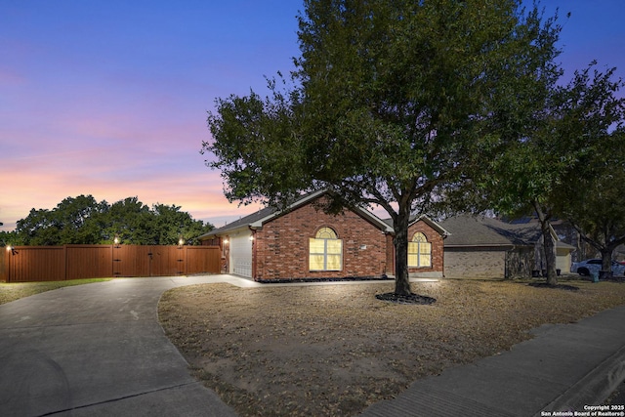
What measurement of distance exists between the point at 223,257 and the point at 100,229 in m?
26.2

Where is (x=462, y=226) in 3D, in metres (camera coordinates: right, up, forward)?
(13.21, -1.55, 33.19)

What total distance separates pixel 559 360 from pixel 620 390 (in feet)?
3.05

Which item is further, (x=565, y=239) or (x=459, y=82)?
(x=565, y=239)

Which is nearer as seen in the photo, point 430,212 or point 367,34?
point 367,34

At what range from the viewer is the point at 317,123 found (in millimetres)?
11180

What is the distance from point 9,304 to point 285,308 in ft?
31.2

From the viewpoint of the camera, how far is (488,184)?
11.9m

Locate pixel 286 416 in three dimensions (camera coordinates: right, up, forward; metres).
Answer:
(-0.30, -2.41, 4.37)

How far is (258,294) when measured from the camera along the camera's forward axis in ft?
49.3

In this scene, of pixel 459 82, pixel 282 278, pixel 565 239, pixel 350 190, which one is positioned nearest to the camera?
pixel 459 82

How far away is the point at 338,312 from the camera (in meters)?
10.8

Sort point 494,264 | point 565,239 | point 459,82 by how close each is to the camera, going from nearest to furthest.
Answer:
point 459,82
point 494,264
point 565,239

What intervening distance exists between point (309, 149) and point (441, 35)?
4958 millimetres

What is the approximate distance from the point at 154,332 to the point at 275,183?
5.43 m

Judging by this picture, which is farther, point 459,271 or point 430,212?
point 459,271

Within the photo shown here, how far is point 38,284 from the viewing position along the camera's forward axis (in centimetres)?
1952

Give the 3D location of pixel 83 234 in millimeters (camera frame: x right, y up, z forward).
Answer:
(-18006, -2073, 29609)

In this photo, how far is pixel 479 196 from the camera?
1371 centimetres

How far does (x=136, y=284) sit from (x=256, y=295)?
7.89m

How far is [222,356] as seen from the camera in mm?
6645

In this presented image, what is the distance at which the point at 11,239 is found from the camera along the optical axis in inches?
1401

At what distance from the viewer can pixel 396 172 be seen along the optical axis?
34.3ft
